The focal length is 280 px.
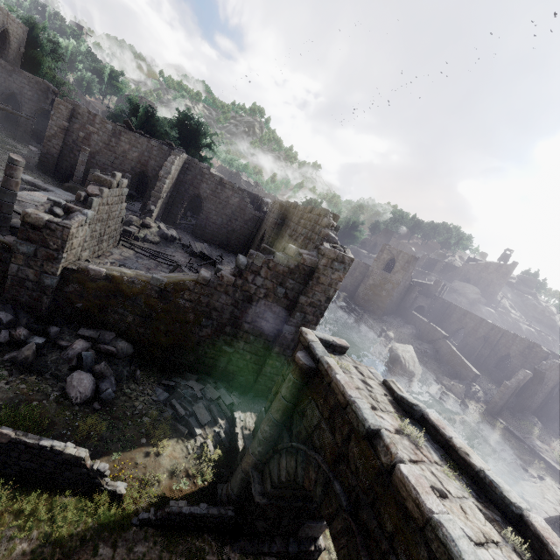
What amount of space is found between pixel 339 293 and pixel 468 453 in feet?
156

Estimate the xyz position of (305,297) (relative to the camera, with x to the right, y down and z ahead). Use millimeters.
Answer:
(1062, 738, 11523)

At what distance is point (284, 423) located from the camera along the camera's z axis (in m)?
7.22

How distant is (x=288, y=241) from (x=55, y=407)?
13.0 m

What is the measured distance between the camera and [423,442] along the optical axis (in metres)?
5.55

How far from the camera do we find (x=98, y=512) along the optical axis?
20.2 feet

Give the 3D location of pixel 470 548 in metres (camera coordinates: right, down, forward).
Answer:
(2.26, 3.18, 3.32)

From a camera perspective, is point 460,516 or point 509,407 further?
point 509,407

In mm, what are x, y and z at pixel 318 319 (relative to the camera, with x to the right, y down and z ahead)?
(1625, 1700, 11953)

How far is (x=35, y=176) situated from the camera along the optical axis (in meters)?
22.2

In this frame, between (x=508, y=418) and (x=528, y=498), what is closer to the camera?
(x=528, y=498)

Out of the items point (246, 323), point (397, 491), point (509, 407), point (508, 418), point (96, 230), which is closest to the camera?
point (397, 491)

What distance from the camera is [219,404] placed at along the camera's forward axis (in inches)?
426

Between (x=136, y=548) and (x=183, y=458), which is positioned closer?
(x=136, y=548)

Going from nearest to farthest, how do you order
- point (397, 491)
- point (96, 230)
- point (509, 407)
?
point (397, 491) → point (96, 230) → point (509, 407)

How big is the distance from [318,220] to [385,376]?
2415 centimetres

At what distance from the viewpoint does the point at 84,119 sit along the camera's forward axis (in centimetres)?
2453

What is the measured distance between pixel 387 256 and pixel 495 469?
102 feet

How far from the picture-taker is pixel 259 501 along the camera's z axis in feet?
22.1

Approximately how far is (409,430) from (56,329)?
36.1 feet

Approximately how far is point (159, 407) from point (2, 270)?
703 cm

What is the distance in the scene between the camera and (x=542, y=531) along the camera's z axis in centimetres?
422

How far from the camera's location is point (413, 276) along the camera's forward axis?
71.6 m
